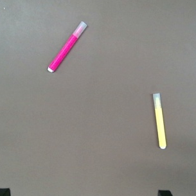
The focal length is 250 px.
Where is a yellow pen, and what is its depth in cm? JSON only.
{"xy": [159, 120], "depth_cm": 58.1}
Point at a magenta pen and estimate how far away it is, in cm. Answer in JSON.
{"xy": [67, 47], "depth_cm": 55.8}
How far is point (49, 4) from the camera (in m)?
0.549
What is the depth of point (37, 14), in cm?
55.3
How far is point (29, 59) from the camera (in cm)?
56.9
